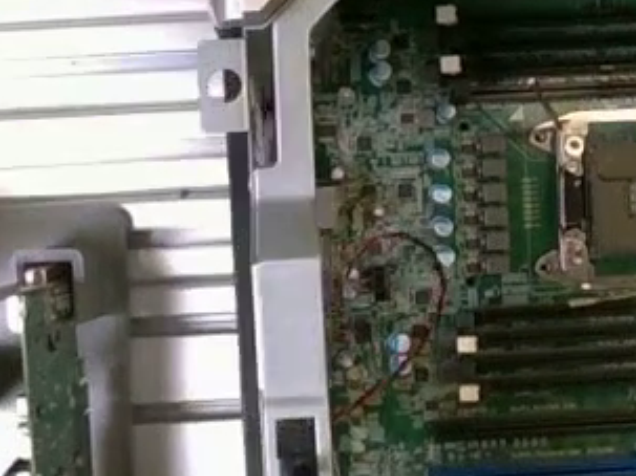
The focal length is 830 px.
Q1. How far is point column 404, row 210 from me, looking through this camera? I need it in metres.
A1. About 0.359 m.

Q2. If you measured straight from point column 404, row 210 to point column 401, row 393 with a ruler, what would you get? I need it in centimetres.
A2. About 7.9 cm.

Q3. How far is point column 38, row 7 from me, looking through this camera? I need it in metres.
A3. The camera is 0.376 m from point column 38, row 7.

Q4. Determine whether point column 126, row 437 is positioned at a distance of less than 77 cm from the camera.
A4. Yes

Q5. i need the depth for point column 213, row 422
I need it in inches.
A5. Point column 213, row 422 sits about 14.6 in away.

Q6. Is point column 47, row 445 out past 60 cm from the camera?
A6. No

